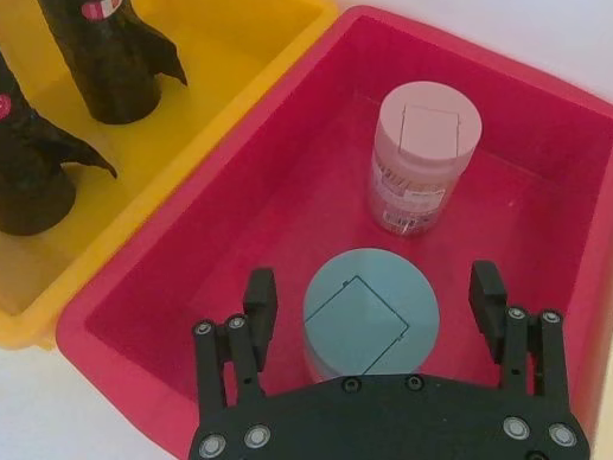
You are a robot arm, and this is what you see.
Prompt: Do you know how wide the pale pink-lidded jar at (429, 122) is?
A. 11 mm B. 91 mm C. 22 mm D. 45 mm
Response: D

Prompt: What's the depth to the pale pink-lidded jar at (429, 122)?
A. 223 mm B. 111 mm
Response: A

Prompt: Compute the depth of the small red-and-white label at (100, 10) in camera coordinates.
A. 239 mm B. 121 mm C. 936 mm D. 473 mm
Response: A

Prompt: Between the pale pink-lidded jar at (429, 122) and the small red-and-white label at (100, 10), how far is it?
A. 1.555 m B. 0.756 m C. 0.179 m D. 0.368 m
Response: C

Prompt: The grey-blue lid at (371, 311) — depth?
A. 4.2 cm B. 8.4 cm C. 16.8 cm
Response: C

